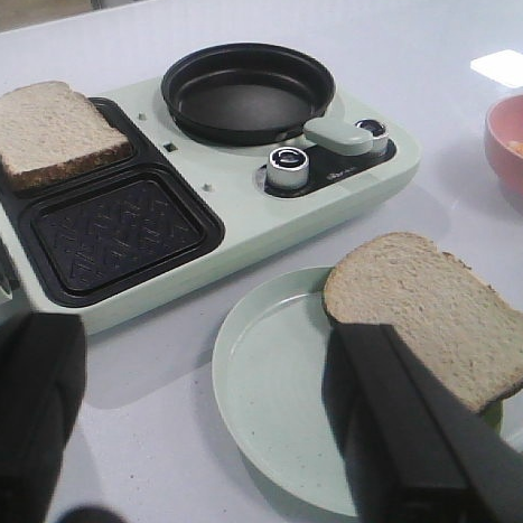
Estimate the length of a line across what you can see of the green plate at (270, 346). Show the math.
Physical size: about 15.0 cm
Edge pixels: (267, 282), (289, 492)
Size in the image = sqrt((289 - 267)^2 + (492 - 282)^2) = 211 px
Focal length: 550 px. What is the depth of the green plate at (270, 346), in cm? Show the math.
Distance from the camera = focal length * physical size / size in the image = 550 * 15.0 / 211 = 39.1 cm
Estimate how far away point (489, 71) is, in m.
0.696
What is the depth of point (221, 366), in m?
0.376
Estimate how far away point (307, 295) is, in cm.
43.2
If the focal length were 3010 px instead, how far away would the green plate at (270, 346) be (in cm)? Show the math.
Distance from the camera = focal length * physical size / size in the image = 3010 * 15.0 / 211 = 214.0 cm
